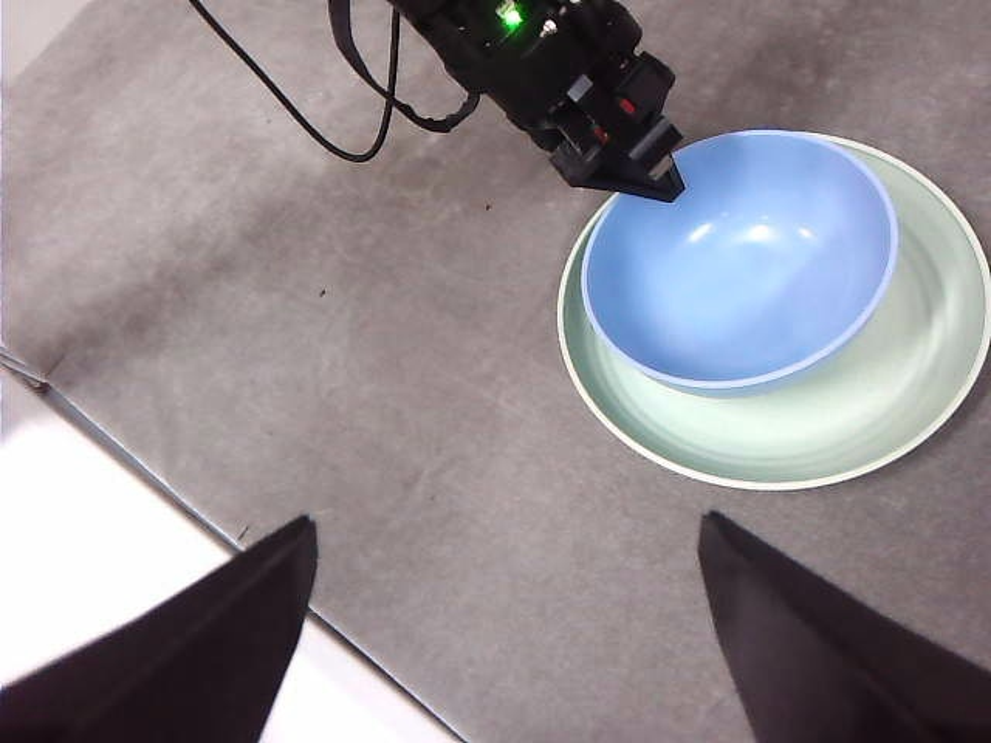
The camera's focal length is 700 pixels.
From the end effector fingertips to the plate at (861, 409) it is 260 mm.
The camera's distance to the bowl at (723, 290) comes out to 373 mm.
Relative to the jaws, the side-to-side position of the bowl at (723, 290) is 115 mm right.
